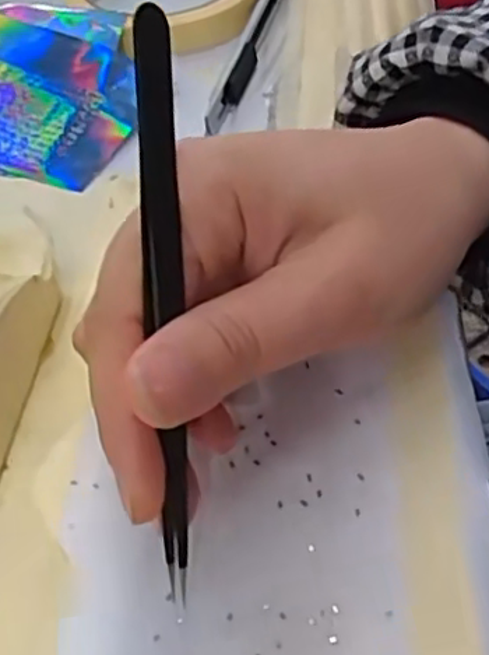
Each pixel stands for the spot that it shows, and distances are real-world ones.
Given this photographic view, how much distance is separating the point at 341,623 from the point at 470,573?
35 millimetres

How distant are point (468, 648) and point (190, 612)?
6.4 cm

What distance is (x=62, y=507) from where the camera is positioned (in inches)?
8.26

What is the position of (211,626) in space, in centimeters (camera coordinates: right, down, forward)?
(-0.8, 7.0, 18.7)

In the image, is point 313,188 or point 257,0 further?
point 257,0

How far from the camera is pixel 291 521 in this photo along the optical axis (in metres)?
0.203

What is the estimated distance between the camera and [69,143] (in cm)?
31.0

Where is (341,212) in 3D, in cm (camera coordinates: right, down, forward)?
(2.3, -2.7, 18.4)

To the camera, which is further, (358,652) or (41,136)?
(41,136)

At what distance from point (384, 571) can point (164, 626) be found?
0.054 meters

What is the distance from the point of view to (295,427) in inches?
8.64

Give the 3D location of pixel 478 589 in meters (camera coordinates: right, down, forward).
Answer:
(0.056, 0.063, 0.193)

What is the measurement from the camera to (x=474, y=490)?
0.211 meters

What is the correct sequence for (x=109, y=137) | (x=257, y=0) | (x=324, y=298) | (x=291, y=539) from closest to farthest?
1. (x=324, y=298)
2. (x=291, y=539)
3. (x=109, y=137)
4. (x=257, y=0)

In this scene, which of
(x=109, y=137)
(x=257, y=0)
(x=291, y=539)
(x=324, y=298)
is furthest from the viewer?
(x=257, y=0)

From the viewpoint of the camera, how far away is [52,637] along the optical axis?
0.618 feet

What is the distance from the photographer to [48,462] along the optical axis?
0.219m

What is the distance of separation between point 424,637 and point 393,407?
0.203ft

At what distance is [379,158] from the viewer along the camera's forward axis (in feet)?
0.634

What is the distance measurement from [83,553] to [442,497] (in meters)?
0.093

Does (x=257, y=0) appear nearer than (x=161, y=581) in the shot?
No

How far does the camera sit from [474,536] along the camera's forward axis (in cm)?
20.2
